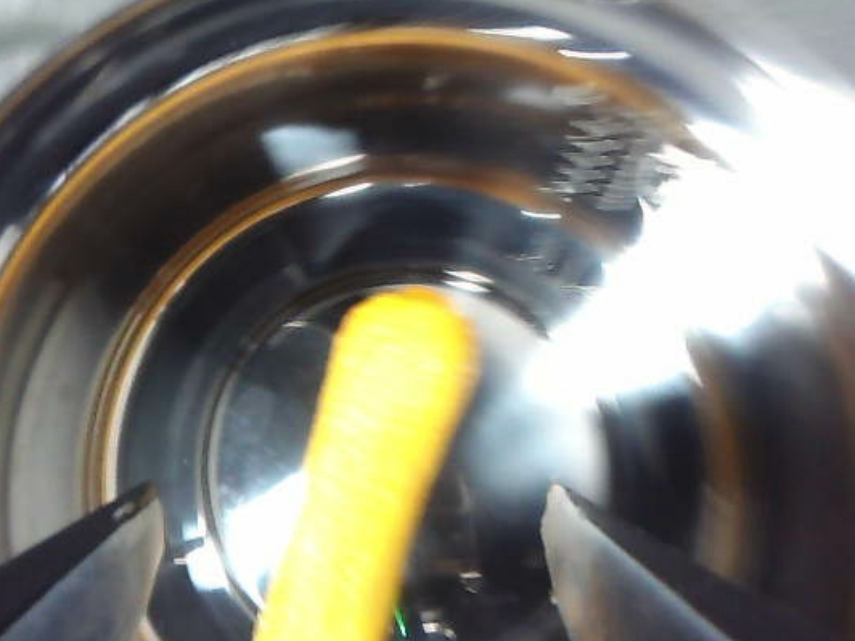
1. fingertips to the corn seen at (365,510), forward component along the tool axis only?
Around 1.7 inches.
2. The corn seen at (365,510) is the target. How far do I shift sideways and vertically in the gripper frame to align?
Right 0.1 inches; down 1.2 inches.
